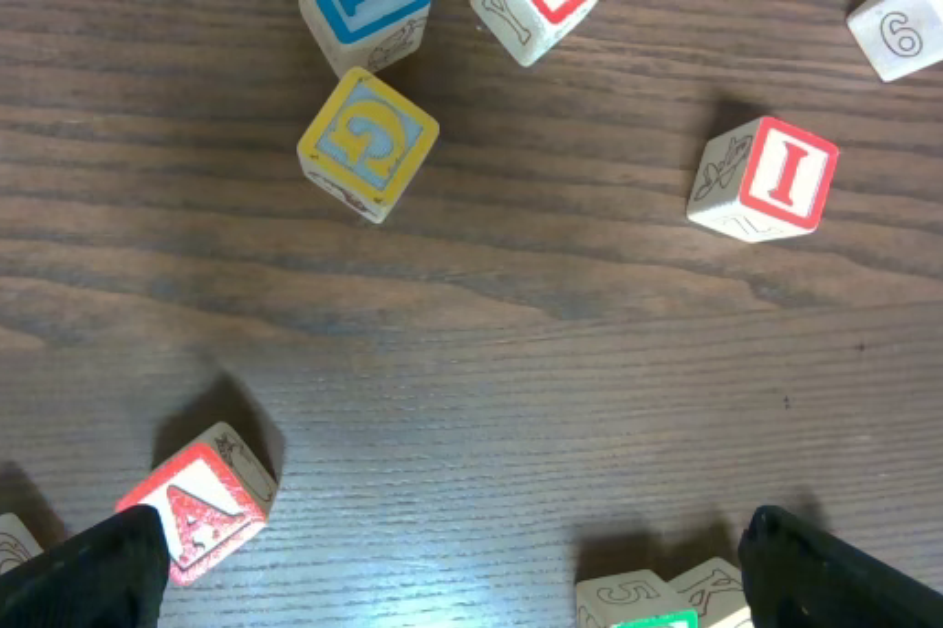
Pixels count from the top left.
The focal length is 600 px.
What distance along the pointing axis separates the jaws from the block @ 768,163? [centimeters] A rough figure will do. Digits only.
=> 12
By how much, and which way, is the block @ 768,163 off to the side of the gripper? [centimeters] A rough figure will do. Digits only. Count right as positive.
=> 10
According to the camera on the gripper, do we move up or down to point at the block @ 768,163?
=> up
